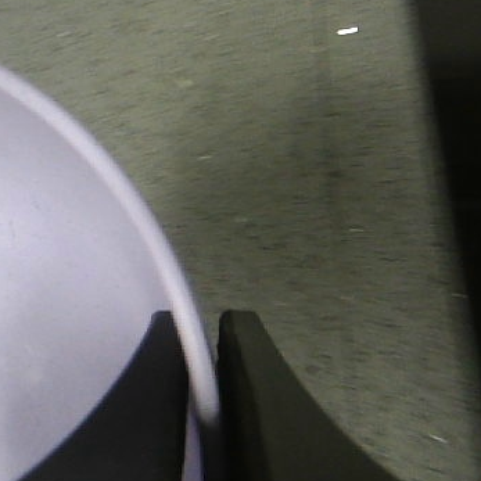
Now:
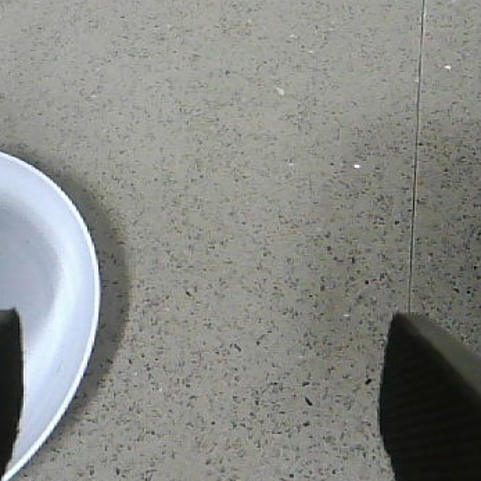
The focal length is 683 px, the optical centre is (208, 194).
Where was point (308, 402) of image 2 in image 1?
hidden
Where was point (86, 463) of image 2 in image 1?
out of view
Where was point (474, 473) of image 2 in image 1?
on the gripper
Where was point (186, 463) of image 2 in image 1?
out of view
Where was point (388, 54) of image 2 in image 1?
[288, 28]
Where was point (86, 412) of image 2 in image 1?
hidden
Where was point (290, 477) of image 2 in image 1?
out of view
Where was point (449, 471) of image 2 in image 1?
on the gripper
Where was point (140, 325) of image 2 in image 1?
hidden
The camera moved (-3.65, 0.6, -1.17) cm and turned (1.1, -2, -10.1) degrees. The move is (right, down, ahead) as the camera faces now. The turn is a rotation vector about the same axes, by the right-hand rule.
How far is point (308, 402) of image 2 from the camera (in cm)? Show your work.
Same point in image 1: hidden, so can't triangulate
Depth by eye ≈ 35.2 cm
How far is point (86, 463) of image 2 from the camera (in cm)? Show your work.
Same point in image 1: out of view, so can't triangulate
Depth by eye ≈ 34.2 cm
